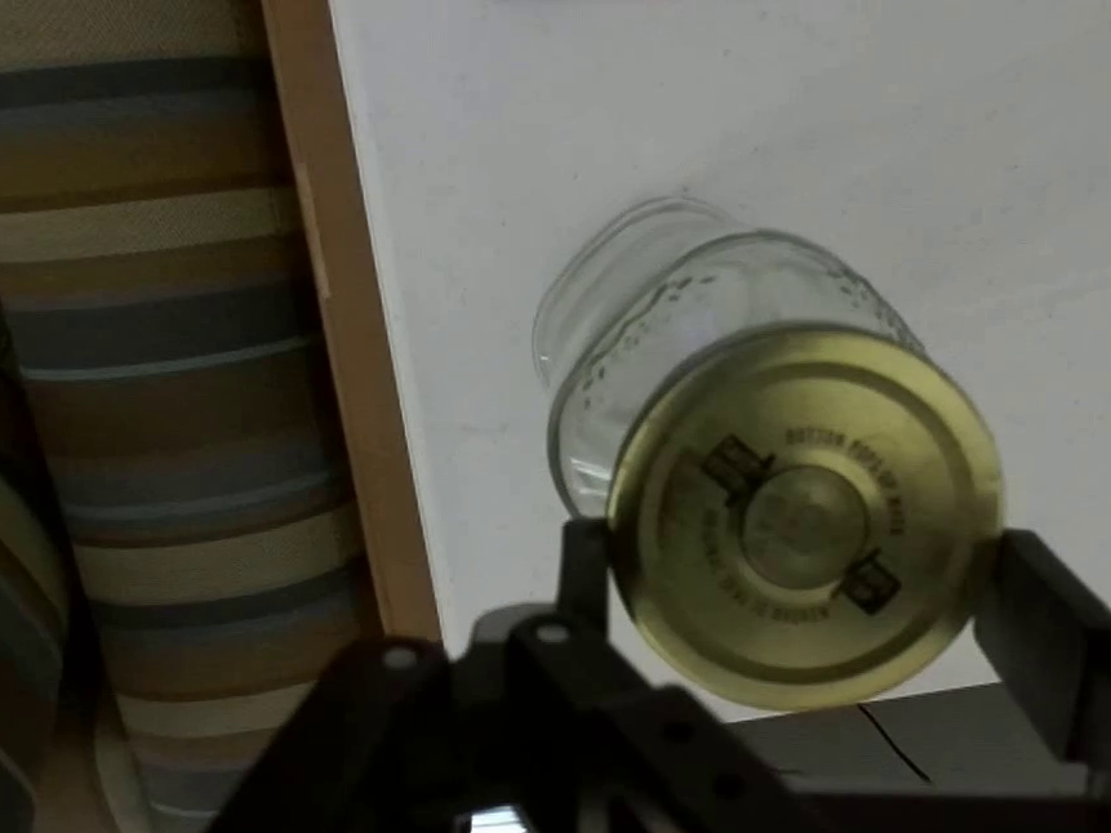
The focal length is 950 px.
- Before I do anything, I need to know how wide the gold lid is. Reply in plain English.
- A gripper closing on the gold lid needs an opening of about 0.064 meters.
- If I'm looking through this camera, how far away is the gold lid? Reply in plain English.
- The gold lid lies at roughly 0.155 meters from the camera.
